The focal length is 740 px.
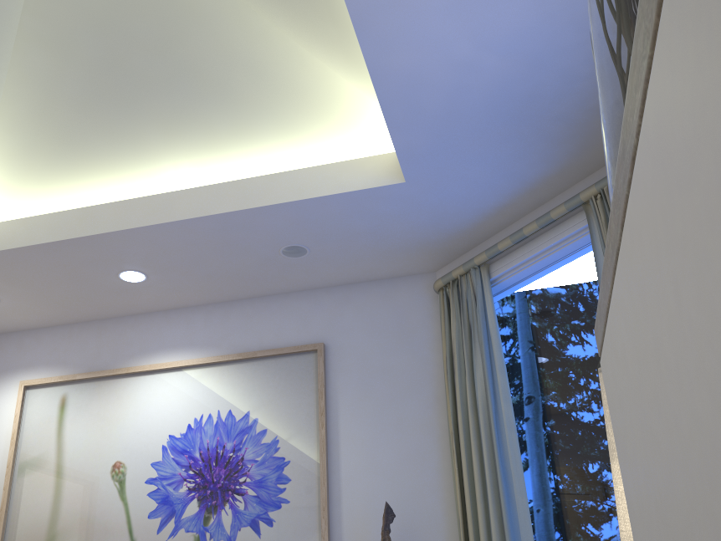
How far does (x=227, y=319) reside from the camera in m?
3.80

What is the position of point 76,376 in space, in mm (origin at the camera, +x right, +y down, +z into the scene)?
(-1482, 554, 3834)

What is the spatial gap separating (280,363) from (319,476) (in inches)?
23.4

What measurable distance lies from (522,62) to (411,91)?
359mm

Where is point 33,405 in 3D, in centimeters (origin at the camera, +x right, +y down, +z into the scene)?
(-172, 71, 385)

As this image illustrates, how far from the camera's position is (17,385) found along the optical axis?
3.94 m

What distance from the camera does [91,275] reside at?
3512 mm

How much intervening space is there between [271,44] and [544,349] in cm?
163

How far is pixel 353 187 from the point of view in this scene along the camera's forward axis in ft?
9.71

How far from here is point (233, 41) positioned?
2.92 meters

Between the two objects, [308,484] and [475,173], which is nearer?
[475,173]

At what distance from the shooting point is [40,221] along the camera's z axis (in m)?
3.27

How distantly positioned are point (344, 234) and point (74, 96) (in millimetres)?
1264

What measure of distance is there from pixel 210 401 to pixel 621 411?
327cm

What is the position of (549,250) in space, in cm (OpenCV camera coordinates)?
(77, -8, 304)

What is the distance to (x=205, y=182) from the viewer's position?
3.27 m

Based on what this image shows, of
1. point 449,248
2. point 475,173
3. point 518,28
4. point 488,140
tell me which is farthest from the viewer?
point 449,248

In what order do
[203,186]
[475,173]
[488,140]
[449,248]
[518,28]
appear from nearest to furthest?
[518,28] → [488,140] → [475,173] → [203,186] → [449,248]

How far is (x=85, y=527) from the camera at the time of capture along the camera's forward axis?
3488 mm

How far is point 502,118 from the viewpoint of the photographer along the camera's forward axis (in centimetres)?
258

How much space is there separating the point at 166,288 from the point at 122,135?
84 cm

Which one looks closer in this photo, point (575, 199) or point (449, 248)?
point (575, 199)

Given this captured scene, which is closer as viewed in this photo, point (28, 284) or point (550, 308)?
point (550, 308)
